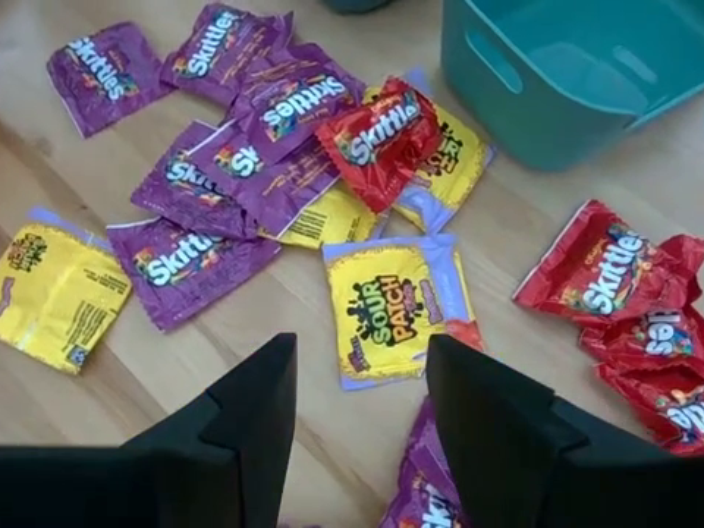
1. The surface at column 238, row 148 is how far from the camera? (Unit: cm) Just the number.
27.6
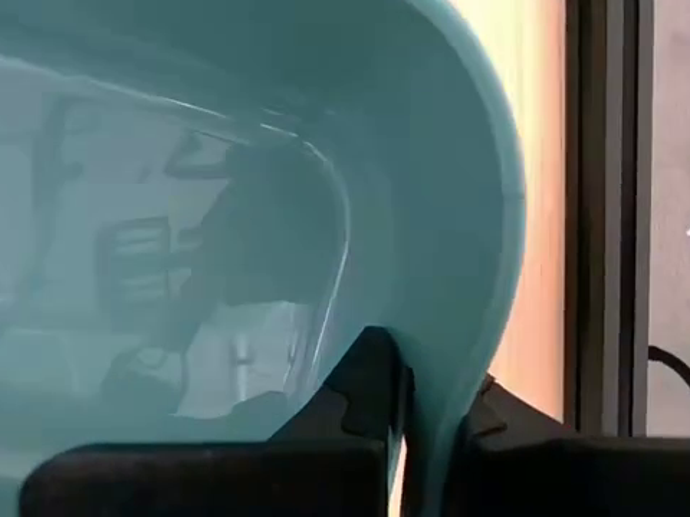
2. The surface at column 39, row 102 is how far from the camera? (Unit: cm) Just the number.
12.3
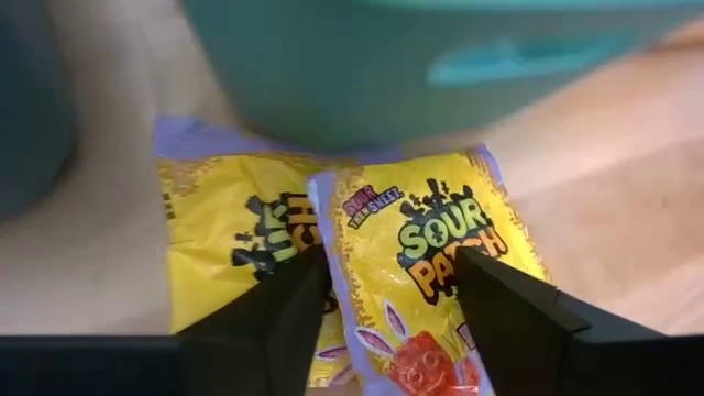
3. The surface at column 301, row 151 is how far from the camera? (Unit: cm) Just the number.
9.9
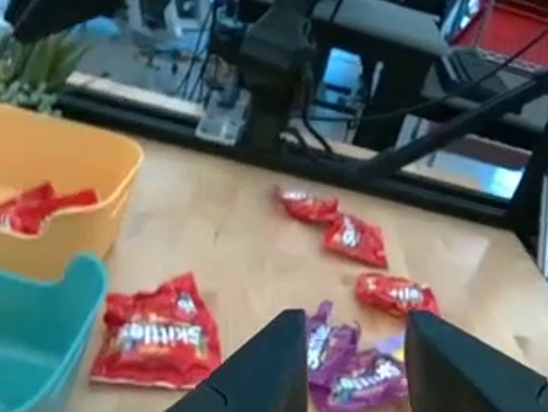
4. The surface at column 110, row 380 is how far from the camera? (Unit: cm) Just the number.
36.1
